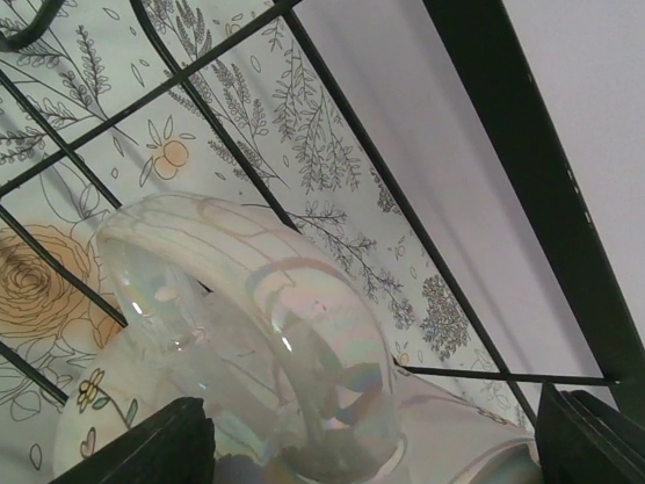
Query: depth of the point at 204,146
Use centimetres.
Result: 22.2
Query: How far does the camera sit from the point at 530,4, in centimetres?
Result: 17.2
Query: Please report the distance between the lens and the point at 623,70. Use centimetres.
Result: 16.7
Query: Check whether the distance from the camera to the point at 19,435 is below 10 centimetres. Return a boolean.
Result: false
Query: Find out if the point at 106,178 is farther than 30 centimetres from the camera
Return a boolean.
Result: false
